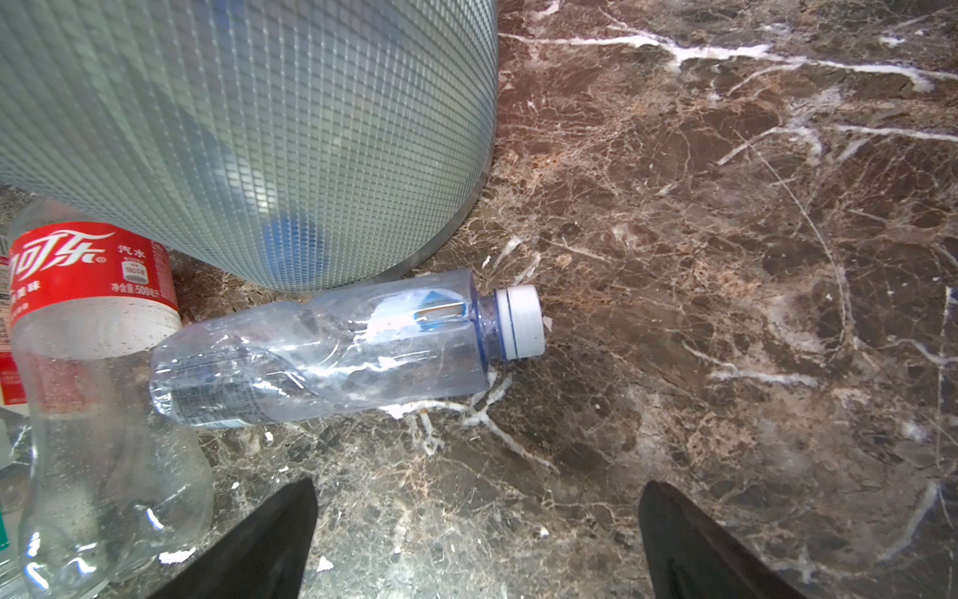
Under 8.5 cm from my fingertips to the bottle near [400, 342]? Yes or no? Yes
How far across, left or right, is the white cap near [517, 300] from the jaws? 2.0 cm right to line up with the white cap near [517, 300].
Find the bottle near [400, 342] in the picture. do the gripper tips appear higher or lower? In the picture, the gripper tips appear lower than the bottle near [400, 342].
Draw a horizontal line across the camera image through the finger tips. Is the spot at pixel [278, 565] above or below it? In the camera image, the spot at pixel [278, 565] is below the finger tips.
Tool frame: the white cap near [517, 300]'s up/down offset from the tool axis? Offset is 2.4 cm up.
